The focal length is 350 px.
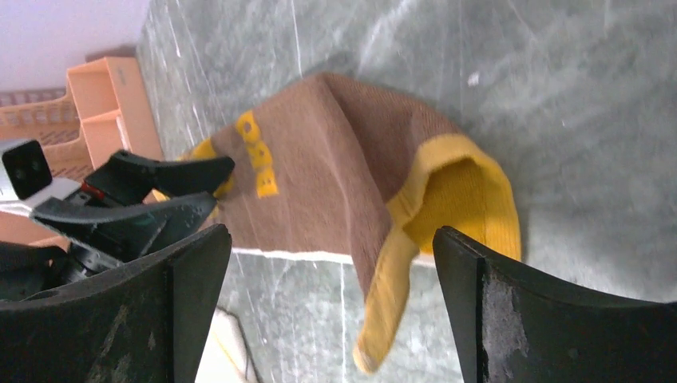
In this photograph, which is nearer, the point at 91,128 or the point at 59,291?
the point at 59,291

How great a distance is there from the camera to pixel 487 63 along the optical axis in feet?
0.48

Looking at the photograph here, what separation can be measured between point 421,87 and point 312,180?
10.5 centimetres

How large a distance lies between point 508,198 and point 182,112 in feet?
1.38

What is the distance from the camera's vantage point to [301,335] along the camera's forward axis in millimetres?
334

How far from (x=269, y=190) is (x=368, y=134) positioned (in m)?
0.14

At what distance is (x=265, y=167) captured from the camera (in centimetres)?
29.2

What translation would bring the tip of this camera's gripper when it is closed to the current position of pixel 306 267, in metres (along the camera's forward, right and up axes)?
(0.149, -0.028, -0.048)

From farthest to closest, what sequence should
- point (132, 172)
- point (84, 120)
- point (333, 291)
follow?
point (84, 120) → point (132, 172) → point (333, 291)

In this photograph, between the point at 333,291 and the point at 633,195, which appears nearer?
the point at 633,195

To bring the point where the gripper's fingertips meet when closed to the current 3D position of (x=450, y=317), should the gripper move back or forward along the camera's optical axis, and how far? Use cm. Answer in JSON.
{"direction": "back", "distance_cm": 2.4}

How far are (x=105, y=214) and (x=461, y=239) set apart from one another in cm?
26.3

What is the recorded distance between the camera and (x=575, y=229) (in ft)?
0.45

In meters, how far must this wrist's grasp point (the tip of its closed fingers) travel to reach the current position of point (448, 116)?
0.08

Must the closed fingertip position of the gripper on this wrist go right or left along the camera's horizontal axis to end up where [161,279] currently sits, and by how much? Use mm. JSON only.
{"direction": "left", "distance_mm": 44}

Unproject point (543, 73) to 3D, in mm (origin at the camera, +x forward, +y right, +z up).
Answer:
(133, 77, 45)

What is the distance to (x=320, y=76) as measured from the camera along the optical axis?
21.1cm

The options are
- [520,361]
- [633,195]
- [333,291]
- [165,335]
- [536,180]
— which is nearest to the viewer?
[520,361]

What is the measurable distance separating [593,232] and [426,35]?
0.11 meters

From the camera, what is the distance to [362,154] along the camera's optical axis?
0.583 feet

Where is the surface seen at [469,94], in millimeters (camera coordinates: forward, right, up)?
(157, 56, 43)

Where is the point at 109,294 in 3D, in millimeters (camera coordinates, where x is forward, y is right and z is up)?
(75, -52, -23)

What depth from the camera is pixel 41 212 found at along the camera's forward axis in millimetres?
244

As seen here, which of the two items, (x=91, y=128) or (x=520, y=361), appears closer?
(x=520, y=361)

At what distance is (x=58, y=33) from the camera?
47.7cm

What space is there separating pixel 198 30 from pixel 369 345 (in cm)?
35.5

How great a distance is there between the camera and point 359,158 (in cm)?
17.5
